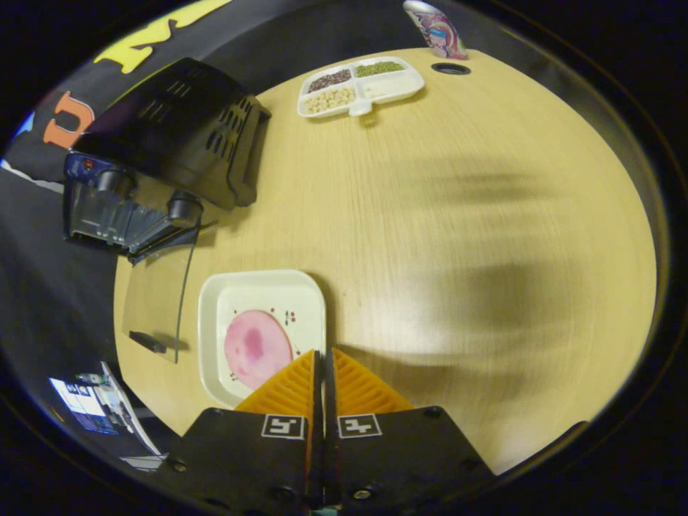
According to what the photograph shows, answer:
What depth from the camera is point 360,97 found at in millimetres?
180

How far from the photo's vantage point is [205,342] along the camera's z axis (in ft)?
0.593

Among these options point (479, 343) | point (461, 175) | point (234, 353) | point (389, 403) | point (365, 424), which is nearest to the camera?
point (365, 424)

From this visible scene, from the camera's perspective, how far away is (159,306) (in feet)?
0.883

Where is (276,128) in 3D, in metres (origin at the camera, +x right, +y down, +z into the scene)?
(-0.083, -0.193, 0.247)

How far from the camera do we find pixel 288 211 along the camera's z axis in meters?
0.199

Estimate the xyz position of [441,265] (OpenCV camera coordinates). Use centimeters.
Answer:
(6.3, 0.5, 13.8)

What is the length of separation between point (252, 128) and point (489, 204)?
269 mm

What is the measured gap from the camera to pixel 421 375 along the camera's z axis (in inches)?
4.91

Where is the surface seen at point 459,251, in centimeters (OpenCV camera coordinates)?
(7.5, -0.5, 13.6)

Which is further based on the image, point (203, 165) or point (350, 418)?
point (203, 165)

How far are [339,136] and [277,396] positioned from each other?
0.781 feet

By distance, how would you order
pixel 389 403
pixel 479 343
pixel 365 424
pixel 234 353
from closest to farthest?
pixel 365 424 → pixel 389 403 → pixel 479 343 → pixel 234 353

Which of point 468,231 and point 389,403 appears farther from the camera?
point 468,231

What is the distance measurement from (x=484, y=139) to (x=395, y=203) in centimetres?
10.7

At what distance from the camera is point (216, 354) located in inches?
7.31

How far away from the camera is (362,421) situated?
0.062 metres

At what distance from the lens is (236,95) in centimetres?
19.9

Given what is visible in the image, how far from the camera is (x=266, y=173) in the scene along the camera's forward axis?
0.746 feet

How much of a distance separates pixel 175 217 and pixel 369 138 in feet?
0.621

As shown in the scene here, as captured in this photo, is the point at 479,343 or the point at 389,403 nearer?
the point at 389,403

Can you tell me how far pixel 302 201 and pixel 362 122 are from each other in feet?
0.365

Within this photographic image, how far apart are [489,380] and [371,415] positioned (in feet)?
0.317
